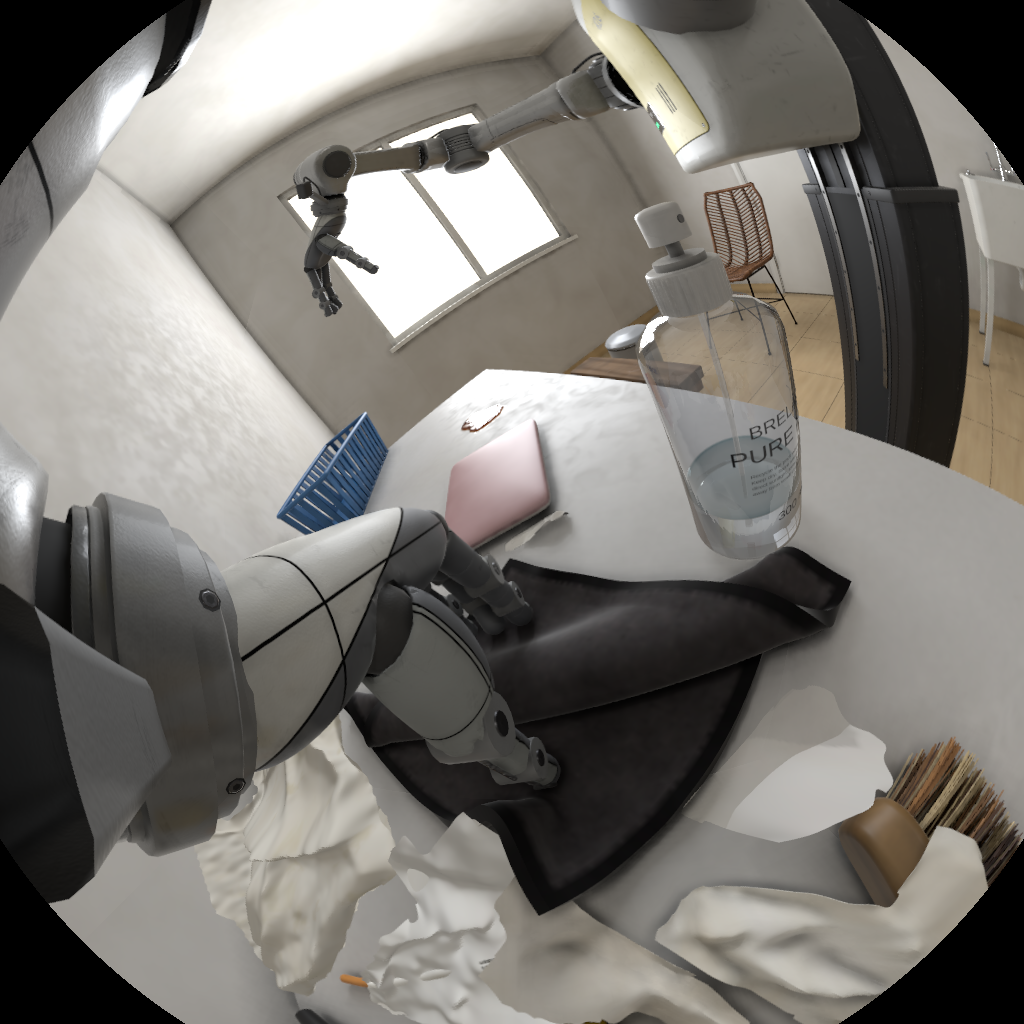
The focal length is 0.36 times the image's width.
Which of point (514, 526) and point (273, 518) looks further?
point (273, 518)

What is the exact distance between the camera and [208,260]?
122.6cm

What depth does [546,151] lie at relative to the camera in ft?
5.612

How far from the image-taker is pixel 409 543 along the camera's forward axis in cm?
10.3

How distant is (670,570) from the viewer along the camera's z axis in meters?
0.185

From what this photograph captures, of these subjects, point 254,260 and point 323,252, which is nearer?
point 323,252

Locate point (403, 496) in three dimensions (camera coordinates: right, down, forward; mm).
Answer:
(-143, -20, 468)

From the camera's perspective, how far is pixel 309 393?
1.836 m

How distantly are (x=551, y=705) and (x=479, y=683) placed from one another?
0.253 feet

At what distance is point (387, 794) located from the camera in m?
0.168

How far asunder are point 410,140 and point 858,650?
2.923 metres

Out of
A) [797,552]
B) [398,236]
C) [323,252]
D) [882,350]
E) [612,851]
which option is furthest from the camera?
[398,236]

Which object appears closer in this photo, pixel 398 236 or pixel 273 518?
pixel 273 518

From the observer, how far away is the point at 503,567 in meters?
0.255

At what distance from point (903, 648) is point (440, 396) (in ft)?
7.624

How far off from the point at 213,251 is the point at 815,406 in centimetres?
315.2

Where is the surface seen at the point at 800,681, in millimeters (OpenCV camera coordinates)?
(120, 70, 107)

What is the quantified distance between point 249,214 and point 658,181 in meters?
2.849

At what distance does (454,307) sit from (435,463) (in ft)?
6.263

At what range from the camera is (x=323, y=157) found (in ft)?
1.014

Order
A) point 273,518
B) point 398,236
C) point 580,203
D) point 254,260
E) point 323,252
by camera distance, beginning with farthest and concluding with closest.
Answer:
point 580,203 → point 398,236 → point 254,260 → point 273,518 → point 323,252

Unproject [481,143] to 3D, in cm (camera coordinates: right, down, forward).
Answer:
(-6.0, -72.6, 45.8)

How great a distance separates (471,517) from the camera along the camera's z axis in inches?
12.16
